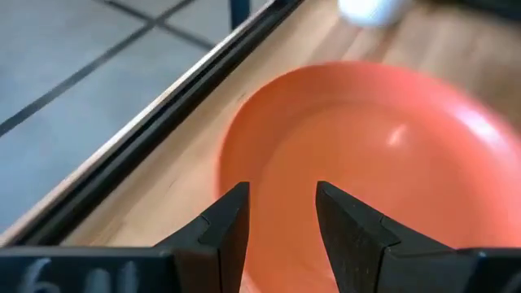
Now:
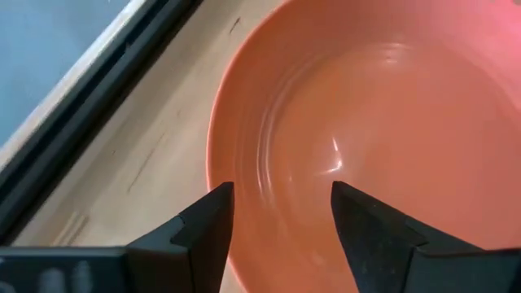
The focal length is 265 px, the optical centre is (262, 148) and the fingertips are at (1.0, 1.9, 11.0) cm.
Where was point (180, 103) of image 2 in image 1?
[198, 146]
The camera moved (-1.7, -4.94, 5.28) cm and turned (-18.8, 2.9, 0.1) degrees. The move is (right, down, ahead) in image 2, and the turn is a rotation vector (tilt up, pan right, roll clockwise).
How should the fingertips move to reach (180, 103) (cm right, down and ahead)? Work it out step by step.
Match in image 1: (198, 146)
Lens distortion: small
With the camera's turn undone = (198, 146) rotated by (18.8, -2.9, -0.1) degrees = (179, 55)
Shift in y = 55 - 103 = -48 px
Pixels from centre = 55 - 148 = -93 px
Depth = (focal length * move down - pixels from centre * move ahead) / shift = (265 * (-4.94) - (-93) * 5.28) / (-48) = (-1309.1 - (-491.04)) / (-48) = -818.06 / (-48) = 17.0 cm
Right of the camera = (x - centre x) * depth / focal length = (180 - 262) * 17.0 / 265 = -5.3 cm
Down from the camera = (y - centre y) * depth / focal length = (103 - 148) * 17.0 / 265 = -2.9 cm
Offset = (right, down, depth) - fingertips = (-5.3, -2.9, 17.0) - (1.0, 1.9, 11.0) = (-6.3, -4.8, 6.0) cm
Between the fingers? no
